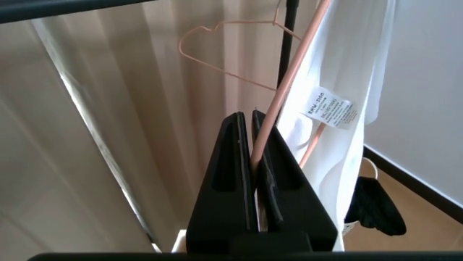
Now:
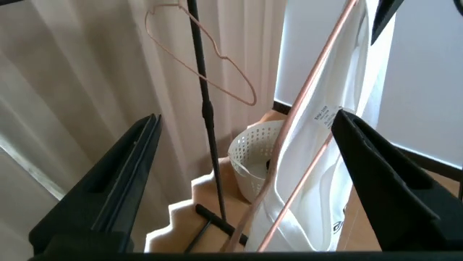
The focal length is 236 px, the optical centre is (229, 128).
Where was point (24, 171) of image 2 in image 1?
[96, 146]
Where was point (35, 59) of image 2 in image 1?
[130, 50]
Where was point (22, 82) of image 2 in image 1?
[114, 68]
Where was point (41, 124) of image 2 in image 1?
[119, 108]
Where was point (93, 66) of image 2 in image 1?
[176, 64]
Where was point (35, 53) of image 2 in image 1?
[131, 44]
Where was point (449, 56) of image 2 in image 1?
out of view
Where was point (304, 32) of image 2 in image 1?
[399, 65]
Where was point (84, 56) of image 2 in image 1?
[170, 53]
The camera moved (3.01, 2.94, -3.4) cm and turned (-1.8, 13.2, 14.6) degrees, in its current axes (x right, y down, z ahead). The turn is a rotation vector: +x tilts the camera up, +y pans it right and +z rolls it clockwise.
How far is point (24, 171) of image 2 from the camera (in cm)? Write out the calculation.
In image 1: (96, 146)
Lens distortion: small
Without the rotation = (96, 146) rotated by (1.8, -13.2, -14.6) degrees = (24, 187)
Shift in y = 187 − 171 = 16 px
Pixels from centre = 187 − 128 = 59 px
Depth = (focal length × move down − pixels from centre × move ahead) / shift = (236 × 2.94 − 59 × (-3.4)) / 16 = (693.84 − (-200.6)) / 16 = 894.44 / 16 = 55.9 cm
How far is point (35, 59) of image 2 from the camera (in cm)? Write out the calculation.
In image 1: (130, 50)
Lens distortion: small
Without the rotation = (130, 50) rotated by (1.8, -13.2, -14.6) degrees = (35, 69)
Shift in y = 69 − 59 = 10 px
Pixels from centre = 69 − 128 = -59 px
Depth = (focal length × move down − pixels from centre × move ahead) / shift = (236 × 2.94 − (-59) × (-3.4)) / 10 = (693.84 − 200.6) / 10 = 493.24 / 10 = 49.3 cm
